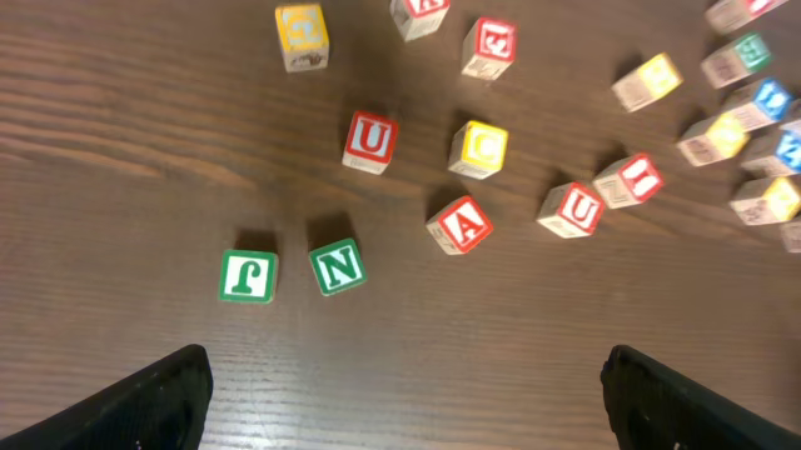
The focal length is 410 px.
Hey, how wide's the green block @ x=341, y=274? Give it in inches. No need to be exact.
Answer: 1 inch
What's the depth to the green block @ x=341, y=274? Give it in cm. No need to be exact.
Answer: 25 centimeters
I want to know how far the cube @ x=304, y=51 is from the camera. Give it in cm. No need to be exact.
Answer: 27 centimeters
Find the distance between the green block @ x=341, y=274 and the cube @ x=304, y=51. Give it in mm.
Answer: 148 millimeters
